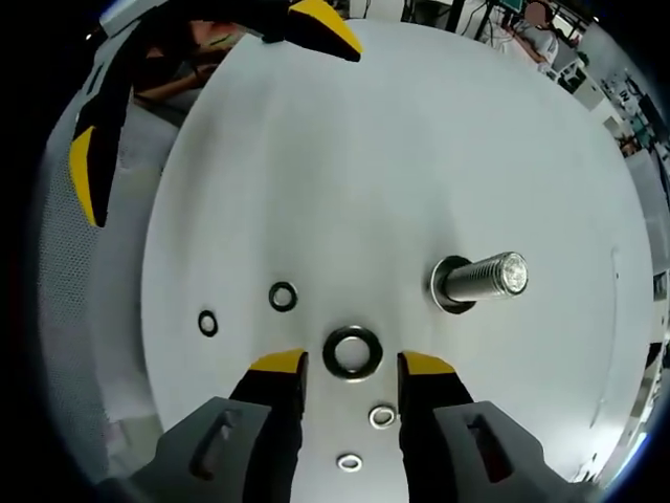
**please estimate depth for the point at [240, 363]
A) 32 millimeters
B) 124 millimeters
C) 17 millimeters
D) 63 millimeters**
B) 124 millimeters

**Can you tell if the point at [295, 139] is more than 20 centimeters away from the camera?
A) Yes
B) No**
B) No

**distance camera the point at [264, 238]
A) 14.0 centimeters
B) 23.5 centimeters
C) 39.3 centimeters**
A) 14.0 centimeters

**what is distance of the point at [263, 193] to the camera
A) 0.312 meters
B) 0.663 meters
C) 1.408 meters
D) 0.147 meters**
D) 0.147 meters

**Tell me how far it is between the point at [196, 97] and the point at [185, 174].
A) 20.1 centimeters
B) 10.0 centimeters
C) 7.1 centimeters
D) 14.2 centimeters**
D) 14.2 centimeters

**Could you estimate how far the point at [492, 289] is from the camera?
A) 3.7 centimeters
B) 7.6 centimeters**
B) 7.6 centimeters

